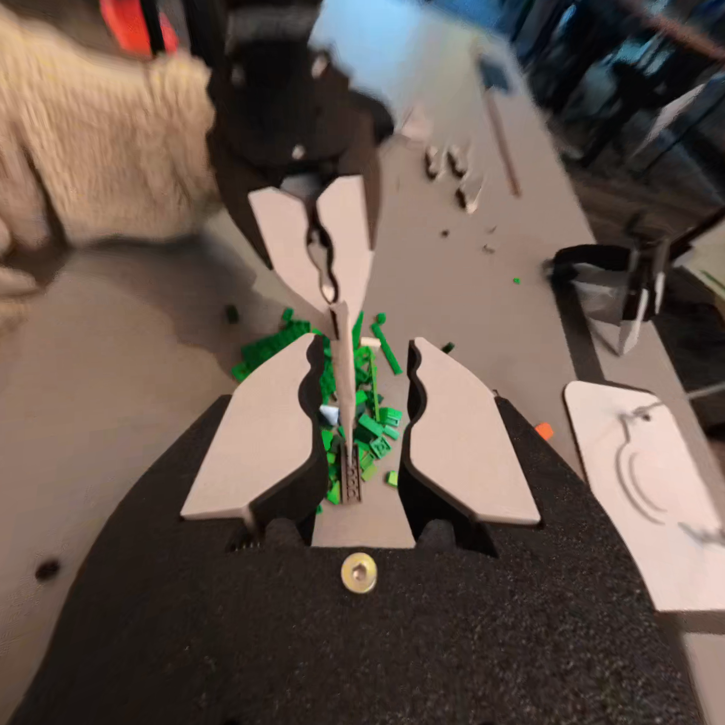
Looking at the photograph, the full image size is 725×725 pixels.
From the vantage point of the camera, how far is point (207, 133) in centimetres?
15.6

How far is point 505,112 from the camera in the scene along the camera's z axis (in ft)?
2.733

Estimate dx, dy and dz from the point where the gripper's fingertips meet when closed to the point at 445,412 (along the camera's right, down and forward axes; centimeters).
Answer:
(2.3, 2.4, -5.6)

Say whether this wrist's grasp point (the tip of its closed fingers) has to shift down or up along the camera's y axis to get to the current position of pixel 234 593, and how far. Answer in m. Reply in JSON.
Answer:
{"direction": "down", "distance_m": 0.045}

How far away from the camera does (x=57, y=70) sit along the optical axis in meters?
0.219

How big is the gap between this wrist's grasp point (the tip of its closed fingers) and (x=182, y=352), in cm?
20.6

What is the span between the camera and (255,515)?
2.46 inches

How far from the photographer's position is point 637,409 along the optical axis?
35.8cm

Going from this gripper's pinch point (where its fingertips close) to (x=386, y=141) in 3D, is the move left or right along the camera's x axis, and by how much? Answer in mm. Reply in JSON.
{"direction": "right", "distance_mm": 45}

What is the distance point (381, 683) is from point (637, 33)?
356.1 cm

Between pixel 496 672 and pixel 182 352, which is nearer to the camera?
pixel 496 672

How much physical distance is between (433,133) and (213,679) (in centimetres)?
84.1

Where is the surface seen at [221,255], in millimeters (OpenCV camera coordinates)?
(-153, -117, 331)

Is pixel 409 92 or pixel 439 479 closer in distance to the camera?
pixel 439 479

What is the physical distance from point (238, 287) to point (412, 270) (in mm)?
216

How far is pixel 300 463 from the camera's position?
0.072m

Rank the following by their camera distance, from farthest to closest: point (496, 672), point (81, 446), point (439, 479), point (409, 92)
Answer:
point (409, 92) > point (81, 446) > point (439, 479) > point (496, 672)

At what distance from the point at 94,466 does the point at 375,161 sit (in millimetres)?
277

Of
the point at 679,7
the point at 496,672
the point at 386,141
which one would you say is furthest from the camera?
the point at 679,7

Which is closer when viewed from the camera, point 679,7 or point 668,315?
point 668,315

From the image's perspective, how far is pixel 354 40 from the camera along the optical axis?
2.576 ft

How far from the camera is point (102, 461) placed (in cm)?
22.0

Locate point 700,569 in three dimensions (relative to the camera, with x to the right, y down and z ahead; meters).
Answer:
(0.343, 0.210, 0.308)

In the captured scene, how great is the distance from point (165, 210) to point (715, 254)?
0.486 m

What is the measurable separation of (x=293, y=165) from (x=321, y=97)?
0.114 feet

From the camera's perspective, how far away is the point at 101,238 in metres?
0.308

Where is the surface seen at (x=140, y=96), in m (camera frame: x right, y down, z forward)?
(-0.166, -0.199, 0.228)
